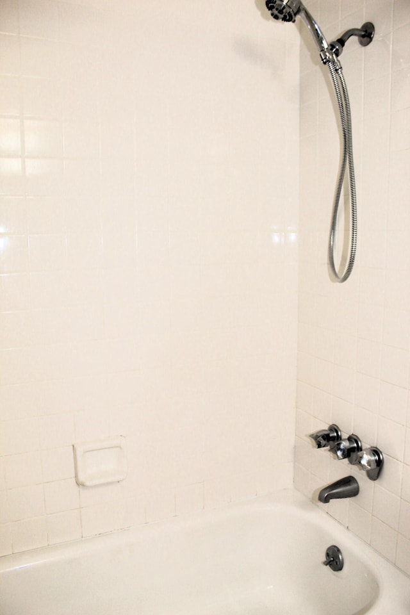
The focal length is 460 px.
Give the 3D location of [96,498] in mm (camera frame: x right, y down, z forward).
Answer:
(-367, 643, 1556)

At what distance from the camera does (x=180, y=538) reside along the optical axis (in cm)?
163

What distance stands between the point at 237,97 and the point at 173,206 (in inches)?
18.0

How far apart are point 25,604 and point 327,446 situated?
110cm

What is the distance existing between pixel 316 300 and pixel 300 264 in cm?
16

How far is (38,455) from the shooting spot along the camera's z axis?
58.0 inches

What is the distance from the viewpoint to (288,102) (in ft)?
5.54

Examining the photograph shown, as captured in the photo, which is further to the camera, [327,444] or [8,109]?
[327,444]

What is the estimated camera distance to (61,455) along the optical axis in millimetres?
1501

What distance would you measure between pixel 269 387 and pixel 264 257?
1.65ft

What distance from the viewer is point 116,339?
5.03 ft

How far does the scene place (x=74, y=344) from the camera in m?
1.48

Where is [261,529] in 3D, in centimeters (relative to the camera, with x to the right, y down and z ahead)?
(21, 84, 173)

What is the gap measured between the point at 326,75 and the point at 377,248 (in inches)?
25.3

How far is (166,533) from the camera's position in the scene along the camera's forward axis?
1.61 metres

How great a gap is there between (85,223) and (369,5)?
107 centimetres

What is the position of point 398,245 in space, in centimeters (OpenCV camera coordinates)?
(55, -18, 132)

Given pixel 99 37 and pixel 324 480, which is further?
pixel 324 480

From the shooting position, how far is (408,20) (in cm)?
123

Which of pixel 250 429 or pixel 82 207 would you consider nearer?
pixel 82 207

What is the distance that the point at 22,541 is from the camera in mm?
1483
